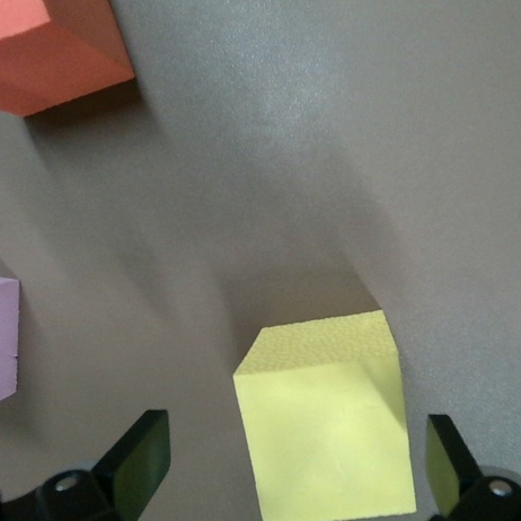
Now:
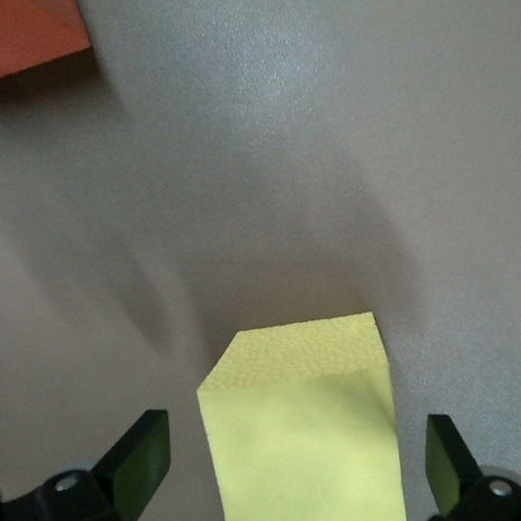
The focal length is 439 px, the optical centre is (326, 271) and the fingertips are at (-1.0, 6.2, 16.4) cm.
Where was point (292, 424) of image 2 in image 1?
[314, 404]
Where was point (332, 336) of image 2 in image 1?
[347, 330]
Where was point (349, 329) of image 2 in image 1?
[362, 324]
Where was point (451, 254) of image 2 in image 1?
[453, 257]
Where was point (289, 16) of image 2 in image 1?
[308, 49]
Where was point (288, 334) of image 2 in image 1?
[308, 329]
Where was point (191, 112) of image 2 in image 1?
[221, 133]
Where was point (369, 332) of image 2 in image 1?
[380, 326]
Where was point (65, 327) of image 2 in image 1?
[109, 325]
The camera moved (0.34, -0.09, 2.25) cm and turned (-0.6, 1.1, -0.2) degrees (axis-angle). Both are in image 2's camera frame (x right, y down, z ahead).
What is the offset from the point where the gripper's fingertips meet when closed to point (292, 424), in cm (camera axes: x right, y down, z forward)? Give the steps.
Match in image 1: (314, 404)
Lens distortion: small
With the camera's turn undone = (314, 404) rotated by (0.6, -1.1, 0.2) degrees = (305, 399)
Shift in y = 399 - 424 = -25 px
Pixels from centre = 399 - 271 = 128 px
Depth = (focal length * move down - pixels from centre * move ahead) / shift = (439 * (-0.09) - 128 * 2.25) / (-25) = (-39.51 - 288) / (-25) = -327.51 / (-25) = 13.1 cm
Right of the camera = (x - centre x) * depth / focal length = (292 - 326) * 13.1 / 439 = -1.0 cm
Down from the camera = (y - centre y) * depth / focal length = (424 - 271) * 13.1 / 439 = 4.6 cm
Offset = (right, down, depth) - fingertips = (-1.0, 4.6, 13.1) - (-1.0, 6.2, 16.4) = (0.0, -1.6, -3.3) cm
Between the fingers? no
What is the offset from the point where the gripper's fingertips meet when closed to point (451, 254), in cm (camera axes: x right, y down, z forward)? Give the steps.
Match in image 1: (453, 257)
Lens distortion: small
With the camera's turn undone = (453, 257) rotated by (0.6, -1.1, 0.2) degrees = (444, 253)
Shift in x = 444 - 451 = -7 px, too small to triangulate
Estimated depth ~ 18.6 cm
Right of the camera = (x - centre x) * depth / focal length = (451 - 326) * 18.6 / 439 = 5.3 cm
Down from the camera = (y - centre y) * depth / focal length = (254 - 271) * 18.6 / 439 = -0.7 cm
Offset = (right, down, depth) - fingertips = (5.3, -0.7, 18.6) - (-1.0, 6.2, 16.4) = (6.3, -6.9, 2.2) cm
Between the fingers? no
